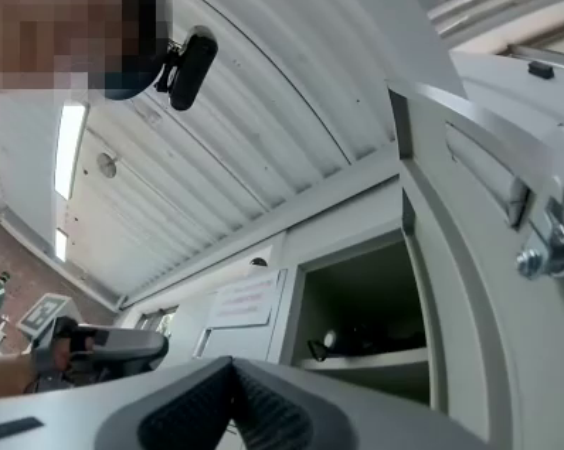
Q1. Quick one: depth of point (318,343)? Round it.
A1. Depth: 0.3 meters.

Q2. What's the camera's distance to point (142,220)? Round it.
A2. It's roughly 2.0 meters from the lens.

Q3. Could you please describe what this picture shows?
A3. A tilted, upward-looking view from a gripper's camera shows an open, pale metal cabinet with dark items on a shelf, beneath a white corrugated ceiling with bright lights, with part of a person and another dark gripper-like device at the left.

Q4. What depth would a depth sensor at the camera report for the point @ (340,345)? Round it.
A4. The camera is 0.3 meters from the point @ (340,345).

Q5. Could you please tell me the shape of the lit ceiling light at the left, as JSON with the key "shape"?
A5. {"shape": "long rectangle"}

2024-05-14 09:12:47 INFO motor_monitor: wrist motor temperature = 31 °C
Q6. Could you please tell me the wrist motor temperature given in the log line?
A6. 31 °C

